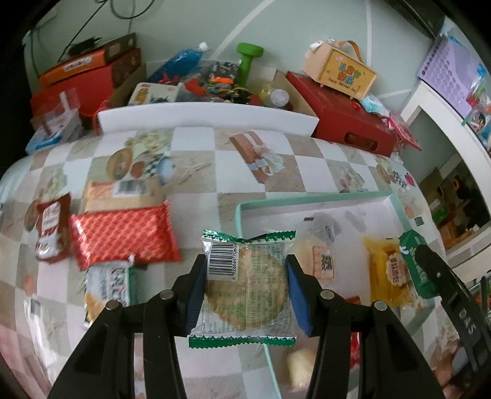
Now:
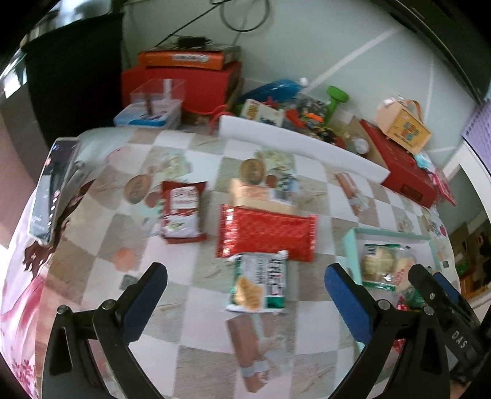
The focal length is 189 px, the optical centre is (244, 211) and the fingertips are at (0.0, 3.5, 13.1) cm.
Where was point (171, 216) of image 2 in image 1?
[41, 238]
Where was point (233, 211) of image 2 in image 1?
[79, 220]
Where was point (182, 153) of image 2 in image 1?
[61, 167]
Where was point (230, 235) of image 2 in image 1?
[82, 247]
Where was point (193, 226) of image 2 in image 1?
[53, 244]
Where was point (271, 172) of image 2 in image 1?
[139, 158]
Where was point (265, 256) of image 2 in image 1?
[110, 266]
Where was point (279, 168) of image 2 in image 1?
[149, 150]
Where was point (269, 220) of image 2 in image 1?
[113, 221]
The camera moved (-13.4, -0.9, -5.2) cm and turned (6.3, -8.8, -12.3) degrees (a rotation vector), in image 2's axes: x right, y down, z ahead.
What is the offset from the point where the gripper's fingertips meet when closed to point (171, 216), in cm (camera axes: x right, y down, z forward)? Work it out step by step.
In image 1: (41, 238)
Lens distortion: too large to triangulate
Depth ≈ 20.1 cm
Right of the camera ≈ -8.2 cm
Down from the camera ≈ 0.6 cm
Offset = (right, down, depth) - fingertips = (-8.2, 0.6, 20.1) - (0.0, 3.5, 13.1) = (-8.2, -2.9, 7.0) cm
Between the fingers? no
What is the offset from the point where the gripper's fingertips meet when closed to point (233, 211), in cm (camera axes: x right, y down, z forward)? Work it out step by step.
In image 1: (79, 220)
Lens distortion: too large to triangulate
Depth ≈ 21.1 cm
Right of the camera = (x - centre x) · depth / focal length = (233 - 244) · 21.1 / 189 = -1.2 cm
Down from the camera = (y - centre y) · depth / focal length = (211 - 211) · 21.1 / 189 = 0.0 cm
Offset = (right, down, depth) - fingertips = (-1.2, 0.0, 21.1) - (0.0, 3.5, 13.1) = (-1.2, -3.5, 8.0) cm
Between the fingers? no
